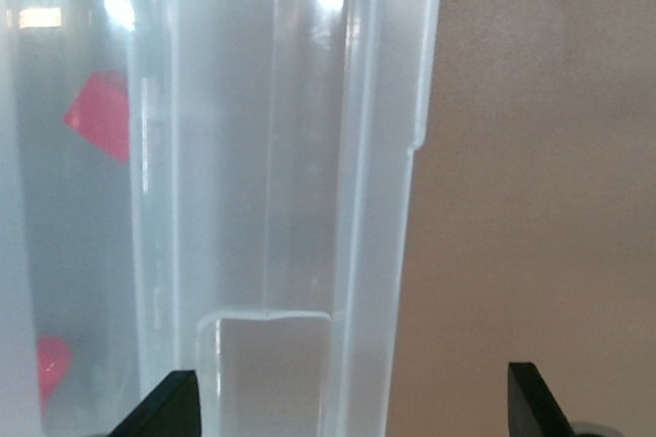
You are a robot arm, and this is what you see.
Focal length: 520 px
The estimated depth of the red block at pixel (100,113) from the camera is 28.5 cm.
